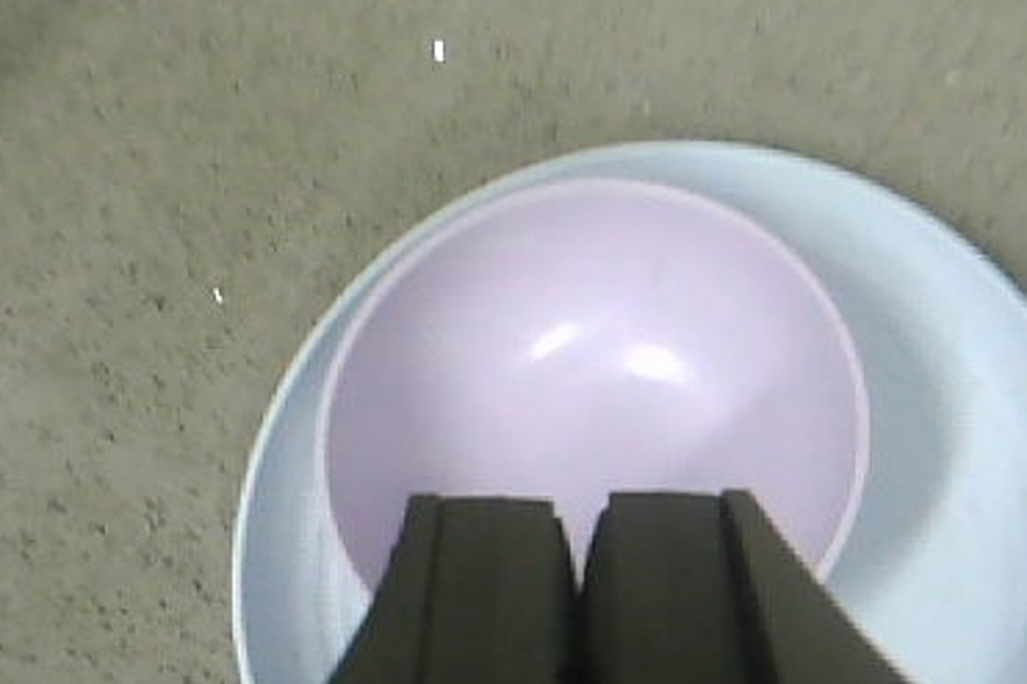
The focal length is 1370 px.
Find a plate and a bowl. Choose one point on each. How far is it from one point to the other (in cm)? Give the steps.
Plate: at (981, 566), depth ≈ 35.3 cm
Bowl: at (593, 336), depth ≈ 38.4 cm
Difference in the image plane ≈ 11.3 cm
Depth difference = 38.4 − 35.3 = 3.1 cm
Distance = √(difference in the image plane² + depth difference²) = √(11.3² + 3.1²) = 11.7 cm
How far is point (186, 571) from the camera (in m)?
0.384
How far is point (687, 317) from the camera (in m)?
0.375
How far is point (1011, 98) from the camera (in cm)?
43.7
